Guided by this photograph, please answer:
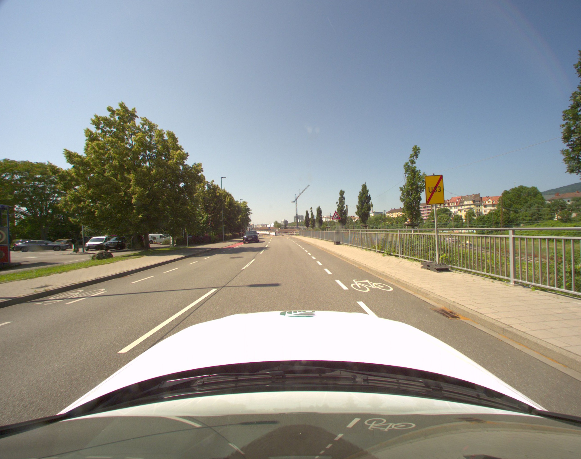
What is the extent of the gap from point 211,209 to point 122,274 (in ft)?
85.1

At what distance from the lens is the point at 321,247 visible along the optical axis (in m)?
18.0

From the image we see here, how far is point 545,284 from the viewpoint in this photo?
438 cm

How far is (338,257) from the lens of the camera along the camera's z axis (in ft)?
39.5

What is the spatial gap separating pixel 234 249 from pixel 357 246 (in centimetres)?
1047

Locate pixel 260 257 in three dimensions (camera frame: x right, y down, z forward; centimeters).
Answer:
(-197, 164, 1246)

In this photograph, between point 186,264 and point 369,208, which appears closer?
point 186,264

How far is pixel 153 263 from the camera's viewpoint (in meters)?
11.1

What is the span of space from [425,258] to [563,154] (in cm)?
455

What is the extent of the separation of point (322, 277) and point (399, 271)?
2477mm

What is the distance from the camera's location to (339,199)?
2567cm

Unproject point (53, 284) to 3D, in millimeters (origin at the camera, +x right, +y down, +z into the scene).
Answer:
(-7619, 1736, 6854)

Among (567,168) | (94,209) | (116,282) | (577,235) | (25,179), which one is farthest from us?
(25,179)

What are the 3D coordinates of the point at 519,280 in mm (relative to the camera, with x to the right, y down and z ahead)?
(5032, 1159, 4873)

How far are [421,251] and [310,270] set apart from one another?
4382mm

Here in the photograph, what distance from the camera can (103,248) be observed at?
28.5 metres

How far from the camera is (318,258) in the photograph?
11.4 metres

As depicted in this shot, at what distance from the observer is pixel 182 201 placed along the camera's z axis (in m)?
16.8

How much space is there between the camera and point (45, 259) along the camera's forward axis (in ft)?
60.3

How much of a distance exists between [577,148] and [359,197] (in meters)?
13.9

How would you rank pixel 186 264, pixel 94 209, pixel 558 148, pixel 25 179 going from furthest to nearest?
pixel 25 179 → pixel 94 209 → pixel 186 264 → pixel 558 148

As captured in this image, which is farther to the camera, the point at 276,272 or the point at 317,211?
the point at 317,211

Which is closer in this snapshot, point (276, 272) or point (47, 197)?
point (276, 272)
